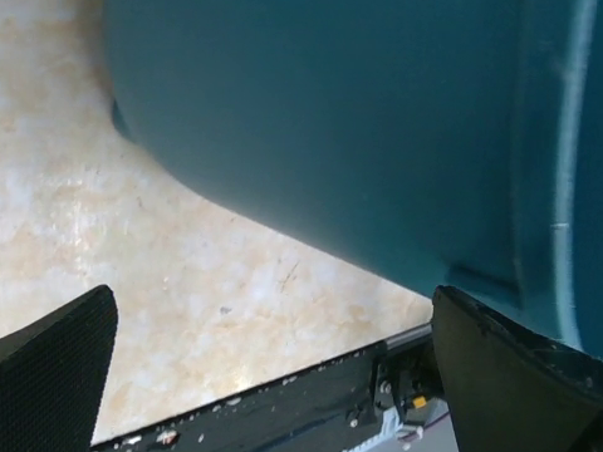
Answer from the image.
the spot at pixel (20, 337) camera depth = 3.9 in
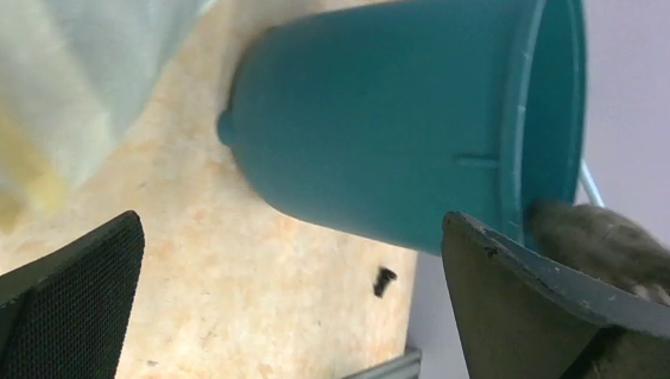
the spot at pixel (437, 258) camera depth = 36.0 in
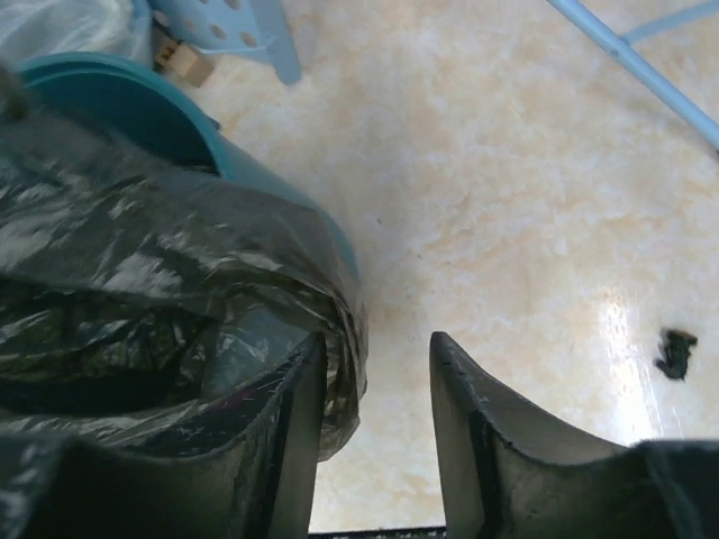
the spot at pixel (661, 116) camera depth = 16.8 in
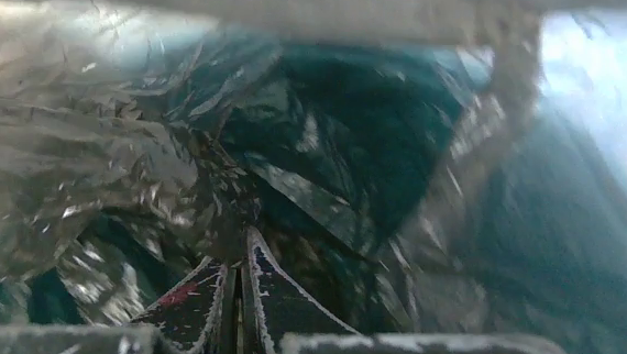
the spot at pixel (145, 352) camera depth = 1.3 in
